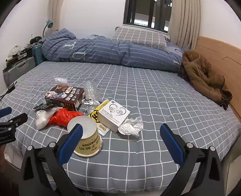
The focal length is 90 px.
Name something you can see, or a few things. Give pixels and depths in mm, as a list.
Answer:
- bed (151, 94): 450 mm

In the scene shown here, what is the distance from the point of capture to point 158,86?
55.0cm

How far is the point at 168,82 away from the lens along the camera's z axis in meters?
0.645

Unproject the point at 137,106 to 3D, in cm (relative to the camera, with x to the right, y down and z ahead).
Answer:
(6.5, 3.3, 36.5)

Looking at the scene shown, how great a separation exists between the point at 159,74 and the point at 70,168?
852mm

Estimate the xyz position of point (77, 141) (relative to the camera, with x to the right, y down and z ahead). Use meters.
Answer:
(-0.048, 0.048, 0.089)

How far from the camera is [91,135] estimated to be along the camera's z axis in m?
0.166

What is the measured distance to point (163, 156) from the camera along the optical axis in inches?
7.92

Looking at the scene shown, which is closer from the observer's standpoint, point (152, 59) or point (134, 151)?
point (134, 151)

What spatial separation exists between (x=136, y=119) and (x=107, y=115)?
0.088 m

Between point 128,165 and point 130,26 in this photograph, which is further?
point 130,26

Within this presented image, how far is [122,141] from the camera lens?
232mm

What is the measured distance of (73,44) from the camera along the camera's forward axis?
0.755 metres

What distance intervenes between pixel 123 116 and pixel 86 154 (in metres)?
0.143

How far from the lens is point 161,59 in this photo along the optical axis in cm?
77.1

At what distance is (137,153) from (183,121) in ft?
0.777

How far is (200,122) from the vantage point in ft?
0.952

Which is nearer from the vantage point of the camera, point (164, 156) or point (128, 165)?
point (128, 165)
